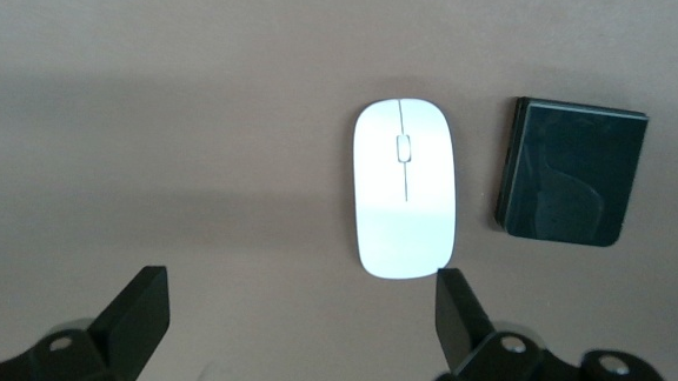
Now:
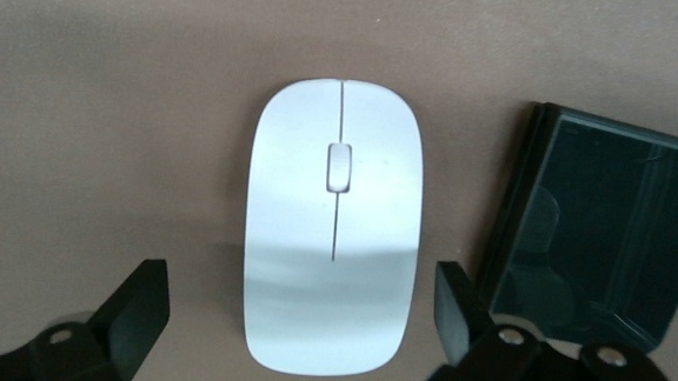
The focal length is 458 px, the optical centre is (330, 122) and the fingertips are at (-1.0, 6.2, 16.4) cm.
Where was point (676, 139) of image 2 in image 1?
[611, 109]
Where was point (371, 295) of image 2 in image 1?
[430, 220]
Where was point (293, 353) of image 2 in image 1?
[390, 261]
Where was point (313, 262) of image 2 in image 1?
[395, 204]
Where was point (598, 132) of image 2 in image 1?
[556, 110]
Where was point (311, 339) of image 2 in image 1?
[399, 251]
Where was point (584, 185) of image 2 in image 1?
[551, 143]
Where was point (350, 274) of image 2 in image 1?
[417, 210]
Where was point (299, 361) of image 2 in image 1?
[393, 269]
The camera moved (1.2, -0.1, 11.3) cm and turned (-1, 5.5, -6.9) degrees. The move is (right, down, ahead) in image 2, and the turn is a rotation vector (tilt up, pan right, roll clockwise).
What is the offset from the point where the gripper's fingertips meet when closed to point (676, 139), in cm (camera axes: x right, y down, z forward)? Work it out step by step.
In image 1: (611, 109)
Lens distortion: small
With the camera's turn undone = (611, 109) rotated by (1, -5.5, 6.9) degrees = (554, 131)
Parallax in x = 554 − 676 = -122 px
Pixels from centre = 554 − 330 = 224 px
Depth = (focal length × move right − pixels from centre × move ahead) ÷ parallax = (458 × 1.2 − 224 × 11.3) ÷ (-122) = (549.6 − 2531.2) ÷ (-122) = -1981.6 ÷ (-122) = 16.2 cm
Right of the camera ≈ 12.4 cm
Down from the camera ≈ 0.6 cm
Offset = (right, down, depth) − fingertips = (12.4, 0.6, 16.2) − (-1.0, 6.2, 16.4) = (13.4, -5.6, -0.2) cm
Between the fingers? no
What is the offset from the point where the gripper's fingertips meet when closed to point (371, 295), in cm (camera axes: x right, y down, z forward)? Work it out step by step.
In image 1: (430, 220)
Lens distortion: small
With the camera's turn undone = (430, 220) rotated by (1, -5.5, 6.9) degrees = (373, 219)
Parallax in y = 219 − 295 = -76 px
Pixels from centre = 219 − 122 = 97 px
Depth = (focal length × move down − pixels from centre × move ahead) ÷ parallax = (458 × (-0.1) − 97 × 11.3) ÷ (-76) = (-45.8 − 1096.1) ÷ (-76) = -1141.9 ÷ (-76) = 15.0 cm
Right of the camera = (x − centre x) × depth ÷ focal length = (371 − 330) × 15.0 ÷ 458 = 1.3 cm
Down from the camera = (y − centre y) × depth ÷ focal length = (295 − 122) × 15.0 ÷ 458 = 5.7 cm
Offset = (right, down, depth) − fingertips = (1.3, 5.7, 15.0) − (-1.0, 6.2, 16.4) = (2.3, -0.5, -1.4) cm
Between the fingers? maybe
